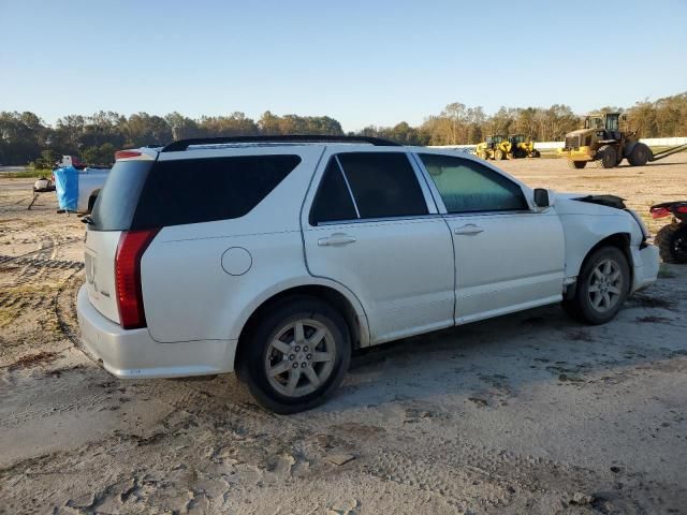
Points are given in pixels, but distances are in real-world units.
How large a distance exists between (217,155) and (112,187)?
0.74 m

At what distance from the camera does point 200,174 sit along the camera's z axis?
344 centimetres

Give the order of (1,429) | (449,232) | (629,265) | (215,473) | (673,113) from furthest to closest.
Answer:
(673,113) > (629,265) > (449,232) > (1,429) > (215,473)

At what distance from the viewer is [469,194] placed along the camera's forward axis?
448 cm

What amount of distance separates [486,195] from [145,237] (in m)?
2.71

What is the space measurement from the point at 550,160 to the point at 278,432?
4760cm

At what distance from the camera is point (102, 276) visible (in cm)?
345

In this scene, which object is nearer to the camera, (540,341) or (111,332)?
(111,332)

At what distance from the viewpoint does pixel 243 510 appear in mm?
2660

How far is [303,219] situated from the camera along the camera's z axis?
362 cm

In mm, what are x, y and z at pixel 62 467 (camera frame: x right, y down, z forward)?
(-1528, 1142, 3062)

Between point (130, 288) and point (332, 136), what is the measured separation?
1.83m

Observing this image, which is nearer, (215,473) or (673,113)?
(215,473)

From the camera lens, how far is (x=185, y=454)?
10.4 feet

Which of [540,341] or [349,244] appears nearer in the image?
[349,244]

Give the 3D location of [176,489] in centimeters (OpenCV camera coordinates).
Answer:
(-84, 117, 283)

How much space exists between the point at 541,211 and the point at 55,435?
397 centimetres

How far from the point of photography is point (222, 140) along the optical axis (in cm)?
389

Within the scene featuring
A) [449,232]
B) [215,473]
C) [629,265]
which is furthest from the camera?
[629,265]

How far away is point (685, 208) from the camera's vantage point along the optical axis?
24.1 ft

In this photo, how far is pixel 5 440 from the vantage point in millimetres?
3354

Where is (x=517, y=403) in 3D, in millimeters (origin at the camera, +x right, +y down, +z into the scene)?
(1129, 949, 3643)

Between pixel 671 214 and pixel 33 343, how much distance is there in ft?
25.6
